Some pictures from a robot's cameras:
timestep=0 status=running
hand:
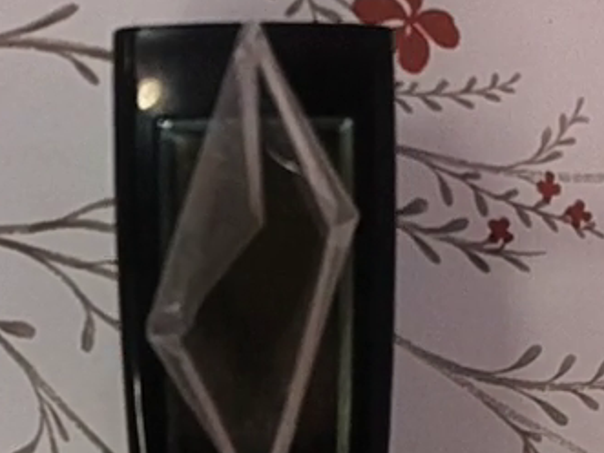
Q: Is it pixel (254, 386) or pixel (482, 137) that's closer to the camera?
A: Pixel (254, 386), I think.
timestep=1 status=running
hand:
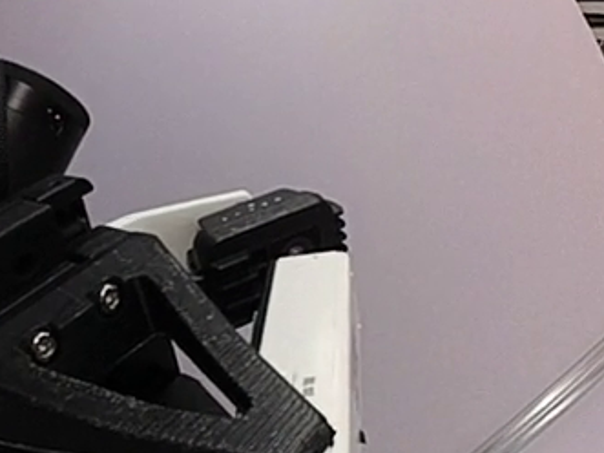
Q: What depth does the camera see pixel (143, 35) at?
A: 558 mm.
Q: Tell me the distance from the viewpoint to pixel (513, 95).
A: Maybe 673 mm.
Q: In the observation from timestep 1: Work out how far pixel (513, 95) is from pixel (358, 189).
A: About 212 mm apart.
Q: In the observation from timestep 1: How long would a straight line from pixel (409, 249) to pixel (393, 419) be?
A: It's about 229 mm.
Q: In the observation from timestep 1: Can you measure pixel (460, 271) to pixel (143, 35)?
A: Close to 441 mm.
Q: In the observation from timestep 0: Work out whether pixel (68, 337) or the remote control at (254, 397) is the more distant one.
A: Pixel (68, 337), by depth.
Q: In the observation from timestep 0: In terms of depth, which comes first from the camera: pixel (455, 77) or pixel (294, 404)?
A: Pixel (294, 404) is closer to the camera.
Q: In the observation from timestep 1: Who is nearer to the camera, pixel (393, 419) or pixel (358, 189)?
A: Pixel (358, 189) is in front.
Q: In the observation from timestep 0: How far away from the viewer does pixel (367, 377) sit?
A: About 63 mm from the camera.
